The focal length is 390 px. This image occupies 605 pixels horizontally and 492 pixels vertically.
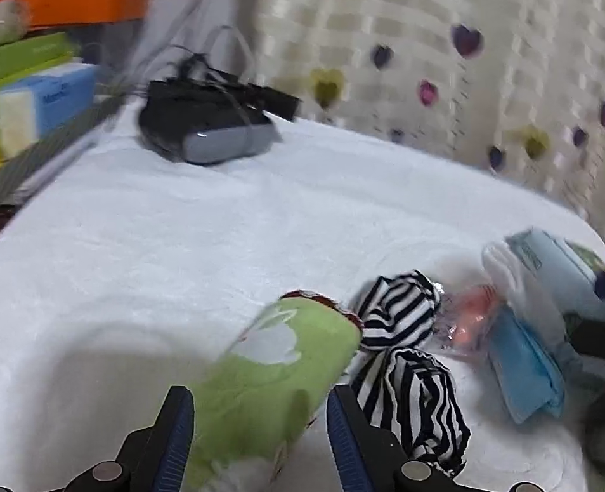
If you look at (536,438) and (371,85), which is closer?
(536,438)

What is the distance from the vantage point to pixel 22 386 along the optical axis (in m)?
0.148

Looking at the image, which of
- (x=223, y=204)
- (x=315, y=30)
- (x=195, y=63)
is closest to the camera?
(x=223, y=204)

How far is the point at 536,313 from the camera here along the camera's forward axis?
212 mm

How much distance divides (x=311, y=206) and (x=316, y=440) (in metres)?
0.219

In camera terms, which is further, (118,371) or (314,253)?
(314,253)

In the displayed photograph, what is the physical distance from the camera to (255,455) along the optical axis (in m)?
0.124

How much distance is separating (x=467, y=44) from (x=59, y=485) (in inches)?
32.60

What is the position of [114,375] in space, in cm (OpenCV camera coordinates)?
(-9.3, 6.3, 17.0)

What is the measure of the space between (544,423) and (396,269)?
0.161m

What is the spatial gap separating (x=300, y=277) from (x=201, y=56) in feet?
0.821

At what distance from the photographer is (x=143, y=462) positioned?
7.2cm

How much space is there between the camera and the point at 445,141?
0.750m

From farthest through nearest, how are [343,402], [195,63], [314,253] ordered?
[195,63], [314,253], [343,402]

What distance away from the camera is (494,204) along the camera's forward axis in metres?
0.471

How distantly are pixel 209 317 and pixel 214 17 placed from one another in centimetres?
65.6

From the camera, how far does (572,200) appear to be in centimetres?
80.6

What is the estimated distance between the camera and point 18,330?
0.570 feet

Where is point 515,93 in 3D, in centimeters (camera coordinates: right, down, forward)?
(41.4, -30.2, 63.1)

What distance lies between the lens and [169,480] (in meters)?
0.073

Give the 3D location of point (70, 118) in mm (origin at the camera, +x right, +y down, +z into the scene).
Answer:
(-260, -156, 376)

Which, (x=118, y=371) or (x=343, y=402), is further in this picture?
(x=118, y=371)

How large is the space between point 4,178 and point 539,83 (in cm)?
88.6
